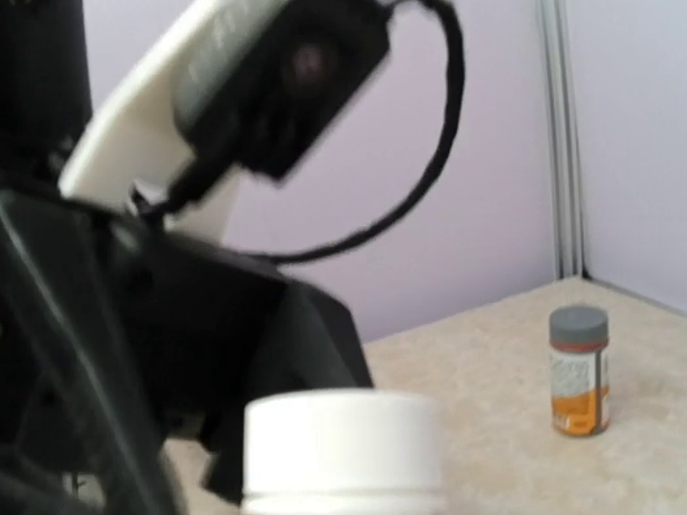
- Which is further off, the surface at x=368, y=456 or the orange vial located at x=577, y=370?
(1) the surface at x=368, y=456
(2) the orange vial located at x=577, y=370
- 2
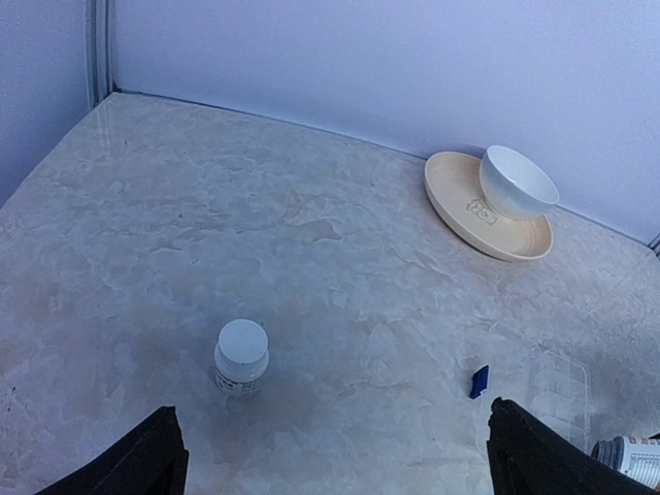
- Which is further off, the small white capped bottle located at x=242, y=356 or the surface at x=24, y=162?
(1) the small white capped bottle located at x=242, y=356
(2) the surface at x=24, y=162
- 2
